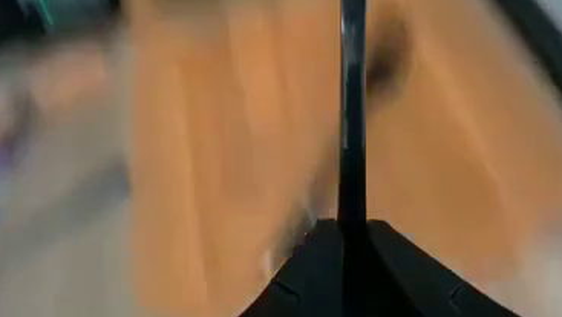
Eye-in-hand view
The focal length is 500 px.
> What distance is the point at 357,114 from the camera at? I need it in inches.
4
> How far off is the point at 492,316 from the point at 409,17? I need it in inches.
12
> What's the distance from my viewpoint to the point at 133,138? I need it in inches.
14
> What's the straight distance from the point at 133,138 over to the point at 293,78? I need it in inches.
5
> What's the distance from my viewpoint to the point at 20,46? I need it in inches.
17
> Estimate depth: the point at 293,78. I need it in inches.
14
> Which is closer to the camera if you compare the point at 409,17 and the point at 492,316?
point at 492,316
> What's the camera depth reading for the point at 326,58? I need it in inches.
14
